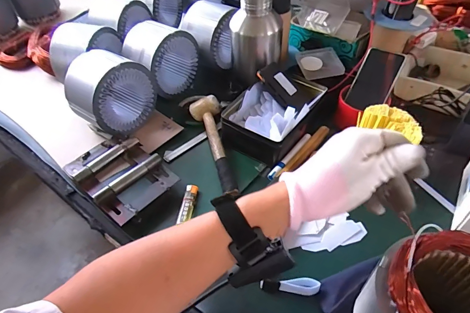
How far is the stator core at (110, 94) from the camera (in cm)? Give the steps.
Opposite edges: (66, 72), (153, 111)
Actual size ~ 20.3 cm
Size in pixels = sqrt((153 - 66)**2 + (111 - 72)**2) = 95 px
Focal length ~ 330 px
Depth = focal length * actual size / size in pixels = 330 * 20.3 / 95 = 70.5 cm
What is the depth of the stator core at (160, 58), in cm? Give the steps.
Opposite edges: (137, 23), (192, 85)
Actual size ~ 19.6 cm
Size in pixels = sqrt((192 - 137)**2 + (85 - 23)**2) = 83 px
Depth = focal length * actual size / size in pixels = 330 * 19.6 / 83 = 77.9 cm
